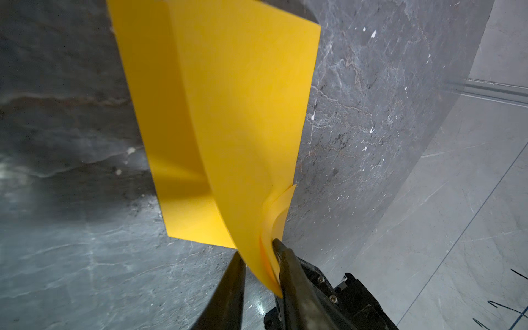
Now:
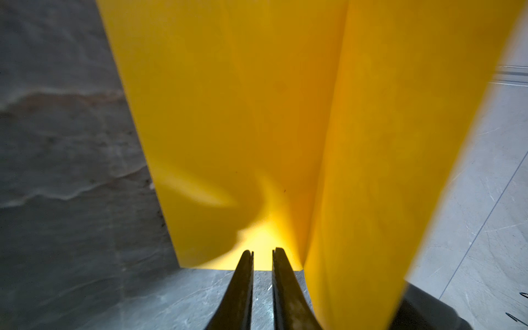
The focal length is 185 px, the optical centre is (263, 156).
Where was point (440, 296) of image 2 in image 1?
[415, 299]
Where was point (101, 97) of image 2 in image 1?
[74, 101]
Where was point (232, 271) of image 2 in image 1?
[196, 253]
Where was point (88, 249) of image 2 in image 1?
[62, 218]
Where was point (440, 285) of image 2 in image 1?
[416, 288]
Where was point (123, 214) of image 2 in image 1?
[92, 193]
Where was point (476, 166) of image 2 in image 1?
[460, 178]
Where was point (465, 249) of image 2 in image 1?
[442, 256]
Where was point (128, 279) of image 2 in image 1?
[96, 247]
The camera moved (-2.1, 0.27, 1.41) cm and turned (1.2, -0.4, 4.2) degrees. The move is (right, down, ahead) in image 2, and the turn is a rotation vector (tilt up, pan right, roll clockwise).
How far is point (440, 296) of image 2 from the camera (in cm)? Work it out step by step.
Match in image 1: (415, 299)
Lens distortion: small, but non-square pixels can throw off triangulation
Depth by eye ≈ 54.9 cm
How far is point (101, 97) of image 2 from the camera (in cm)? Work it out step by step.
Match in image 1: (74, 101)
Lens distortion: small
Corrected for the turn = (74, 101) rotated by (-1.2, 0.4, -4.2) degrees = (74, 119)
Parallax in x = 74 - 101 = -27 px
Pixels from centre = 74 - 263 = -189 px
Depth = (focal length · move right - pixels from centre · move ahead) / parallax = (185 · (-2.1) - (-189) · 1.41) / (-27) = (-388.5 - (-266.49)) / (-27) = -122.01 / (-27) = 4.5 cm
